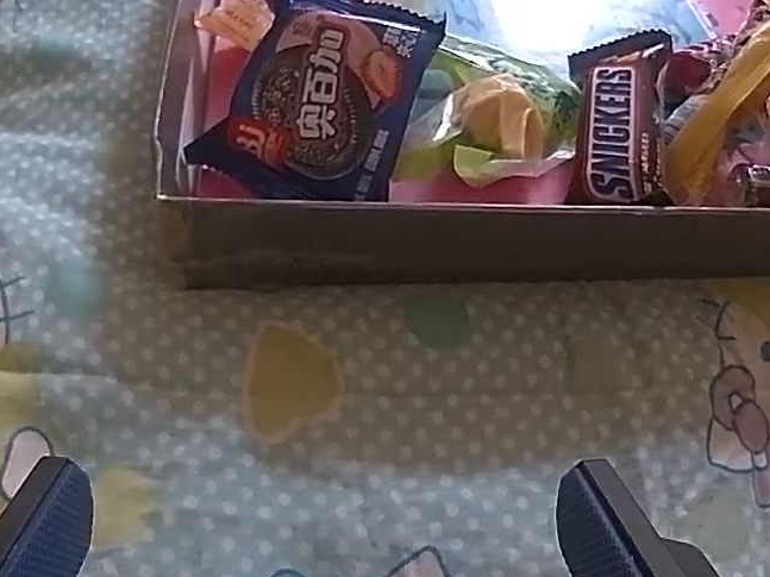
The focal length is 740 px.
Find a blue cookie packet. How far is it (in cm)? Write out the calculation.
Position in the image: (324, 108)
Edge pixels: (241, 70), (406, 128)
Size in pixels = √((406 − 241)² + (128 − 70)²) = 175 px
Physical size ≈ 5.2 cm
Distance from the camera = focal length × physical size / size in pixels = 740 × 5.2 / 175 = 22.0 cm
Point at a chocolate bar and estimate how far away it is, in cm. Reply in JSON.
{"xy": [621, 138], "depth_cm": 21.9}
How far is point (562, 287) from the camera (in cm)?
21.8
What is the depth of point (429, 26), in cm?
21.0
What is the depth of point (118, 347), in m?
0.191
